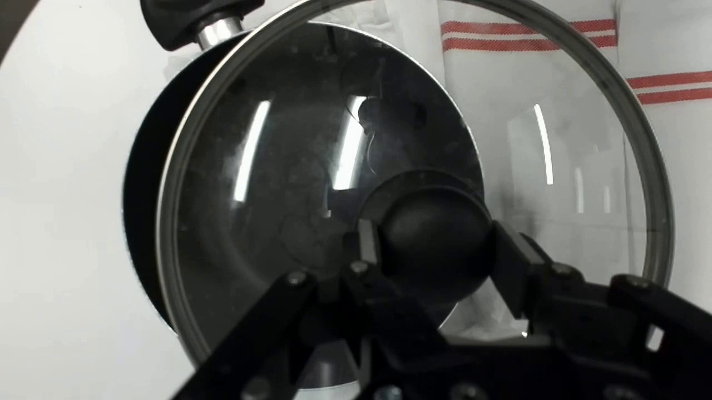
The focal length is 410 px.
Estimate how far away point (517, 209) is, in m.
0.363
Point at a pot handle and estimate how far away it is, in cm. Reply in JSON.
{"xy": [184, 21], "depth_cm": 27.2}
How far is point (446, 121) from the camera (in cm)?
20.9
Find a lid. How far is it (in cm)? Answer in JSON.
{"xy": [322, 118], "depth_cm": 20.3}
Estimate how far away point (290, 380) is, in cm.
10.2
